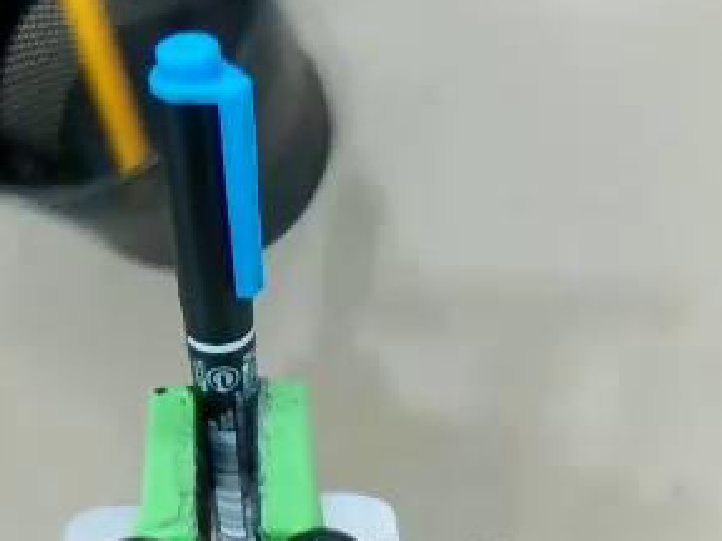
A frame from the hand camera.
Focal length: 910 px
Query: The dark pen at [214, 229] or the holder at [6, 38]: which one is farther away from the camera?
1: the dark pen
2: the holder
Result: 2
Query: Compare the depth of the spot at pixel [490, 33] and the spot at pixel [226, 472]; which is closer to the camera?
1: the spot at pixel [226, 472]
2: the spot at pixel [490, 33]
Result: 1
Query: Distance of the spot at pixel [374, 63] from the lens?
1: 5.7 in
2: 29.1 in
3: 16.9 in
4: 9.8 in
Result: 4
Query: How much distance separates the camera from the spot at pixel [171, 361]?
1: 6.5 in
2: 14.4 in
3: 9.7 in
4: 4.3 in
Result: 3
Query: How far does the spot at pixel [327, 484] lie from the point of view of this shot?
1: 9.4 in
2: 15.3 in
Result: 1
Query: Distance of the holder at [6, 38] relative to the dark pen at [214, 229]?
1: 1.7 in
2: 4.9 in
3: 2.9 in
4: 1.0 in
Result: 2
